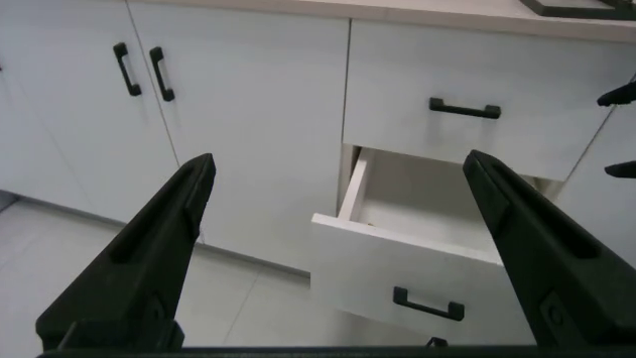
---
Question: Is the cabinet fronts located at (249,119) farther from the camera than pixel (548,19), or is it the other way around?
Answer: cabinet fronts located at (249,119)

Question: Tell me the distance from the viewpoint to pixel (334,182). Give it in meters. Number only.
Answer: 0.668

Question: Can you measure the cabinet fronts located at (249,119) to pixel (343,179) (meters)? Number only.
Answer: 0.216

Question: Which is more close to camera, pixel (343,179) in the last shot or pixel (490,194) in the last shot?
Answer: pixel (490,194) in the last shot

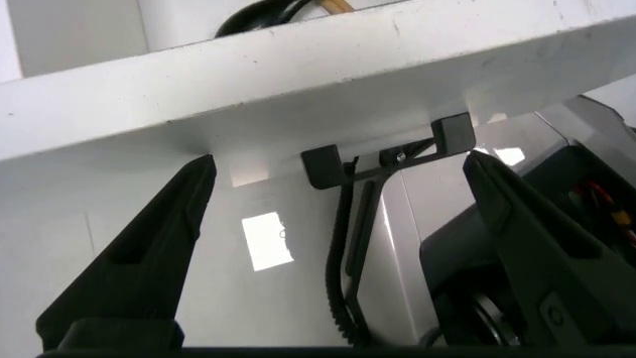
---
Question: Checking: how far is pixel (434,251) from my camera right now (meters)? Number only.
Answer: 0.395

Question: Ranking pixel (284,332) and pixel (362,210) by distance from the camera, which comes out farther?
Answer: pixel (284,332)

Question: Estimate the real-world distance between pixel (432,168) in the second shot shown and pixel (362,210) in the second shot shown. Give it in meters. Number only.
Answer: 0.099

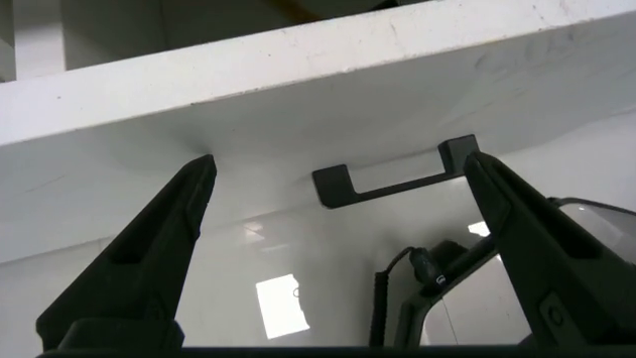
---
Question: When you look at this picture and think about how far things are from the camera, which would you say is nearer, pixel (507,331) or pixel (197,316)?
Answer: pixel (507,331)

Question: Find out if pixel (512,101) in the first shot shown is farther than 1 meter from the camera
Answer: no

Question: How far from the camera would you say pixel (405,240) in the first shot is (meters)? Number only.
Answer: 0.439

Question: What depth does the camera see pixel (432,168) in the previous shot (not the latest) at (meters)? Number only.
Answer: 0.398

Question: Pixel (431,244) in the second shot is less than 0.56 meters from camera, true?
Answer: yes

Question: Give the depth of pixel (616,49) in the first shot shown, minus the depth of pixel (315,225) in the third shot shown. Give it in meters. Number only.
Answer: -0.189

